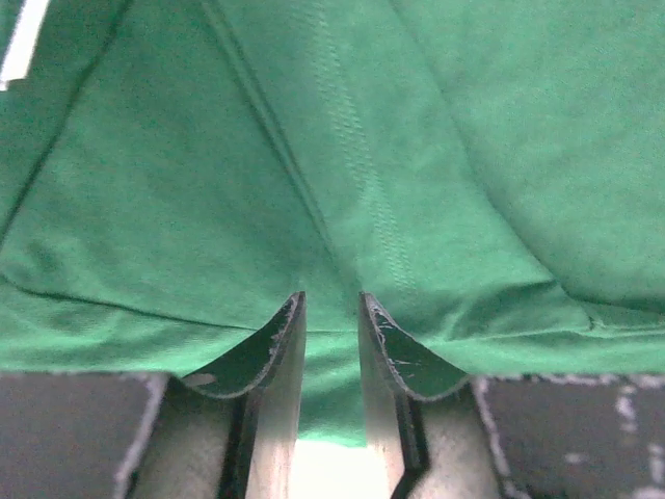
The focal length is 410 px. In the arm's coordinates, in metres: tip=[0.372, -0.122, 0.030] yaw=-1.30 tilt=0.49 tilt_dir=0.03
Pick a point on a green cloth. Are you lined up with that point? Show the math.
Green cloth: at (453, 158)
Going straight down, the gripper lands at: (327, 287)
Offset right in the picture: about 0.047 m
Offset up in the picture: about 0.048 m
Picture right, in the arm's axes = (cos(yaw), sin(yaw)) = (cos(-1.30), sin(-1.30)) = (0.267, -0.964)
Picture up, in the arm's axes = (-sin(yaw), cos(yaw)) = (0.964, 0.267)
Move = offset right * picture right + offset up * picture up = 0.047 * (0.267, -0.964) + 0.048 * (0.964, 0.267) = (0.059, -0.032) m
Goal = tip + move = (0.372, -0.122) + (0.059, -0.032) = (0.431, -0.154) m
Distance to move = sqrt(0.059^2 + (-0.032)^2) = 0.067 m
Lined up (within 0.02 m)? 0.067 >= 0.02, so no
